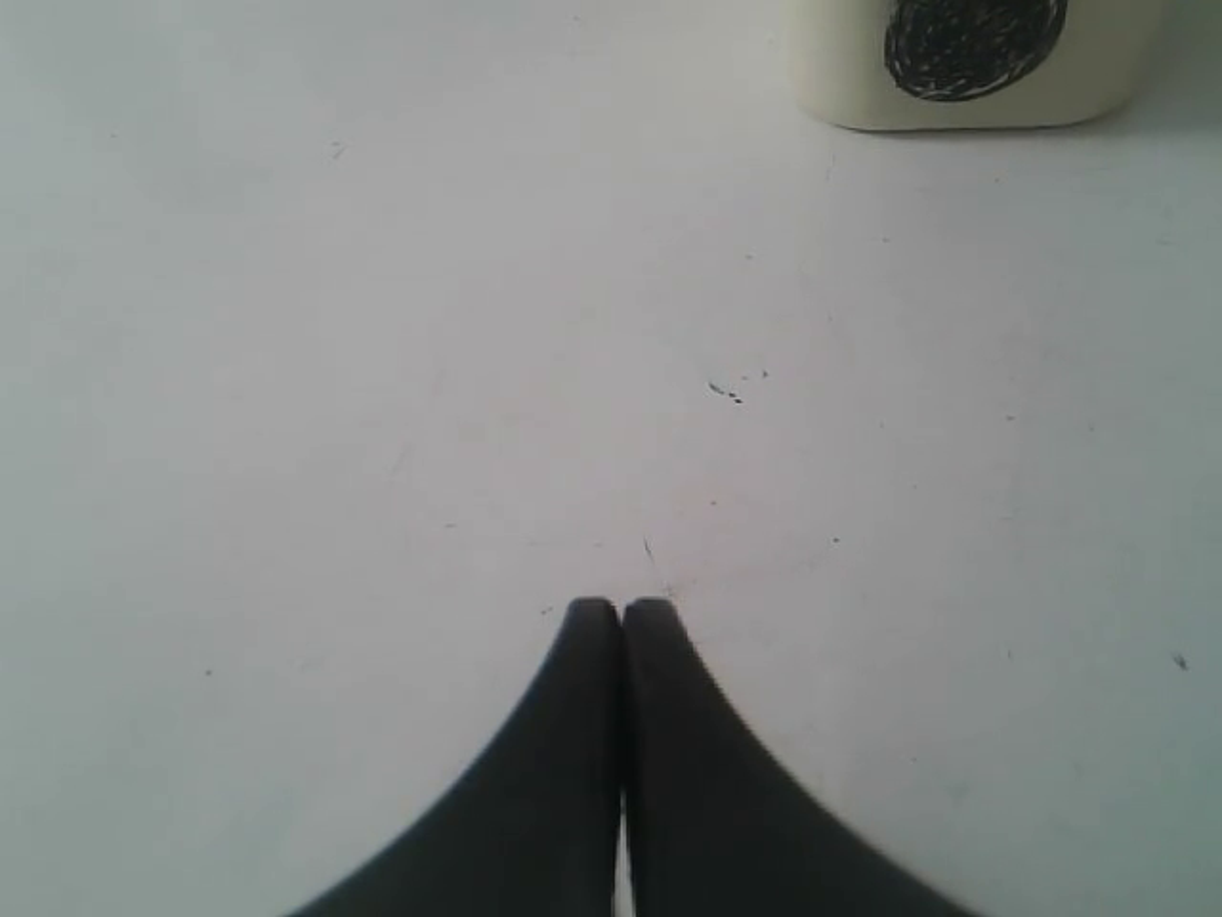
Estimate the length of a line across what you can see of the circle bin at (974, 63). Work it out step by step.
Actual size ≈ 14.4 cm
Opposite edges: (791, 64), (1142, 64)
Size in pixels = 1142 − 791 = 351 px
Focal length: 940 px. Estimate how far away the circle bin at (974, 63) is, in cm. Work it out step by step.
Depth = focal length × actual size / size in pixels = 940 × 14.4 / 351 = 38.6 cm
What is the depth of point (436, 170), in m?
0.446
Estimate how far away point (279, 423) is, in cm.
33.3
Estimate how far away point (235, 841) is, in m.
0.230
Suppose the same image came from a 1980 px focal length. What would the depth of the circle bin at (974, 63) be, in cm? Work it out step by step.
Depth = focal length × actual size / size in pixels = 1980 × 14.4 / 351 = 81.2 cm
